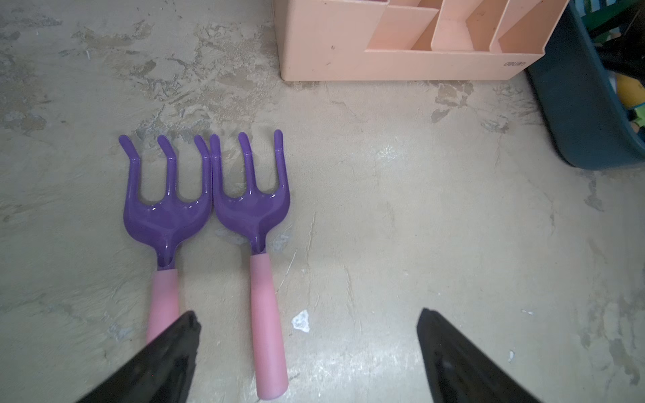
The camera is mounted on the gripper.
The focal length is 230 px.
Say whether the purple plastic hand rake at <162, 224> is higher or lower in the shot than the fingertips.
higher
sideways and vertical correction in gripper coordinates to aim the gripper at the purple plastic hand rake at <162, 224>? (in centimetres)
13.1 centimetres to the left and 2.2 centimetres down
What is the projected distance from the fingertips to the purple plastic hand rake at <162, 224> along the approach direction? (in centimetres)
about 10.3 centimetres
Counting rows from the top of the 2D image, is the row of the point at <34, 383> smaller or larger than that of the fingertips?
larger
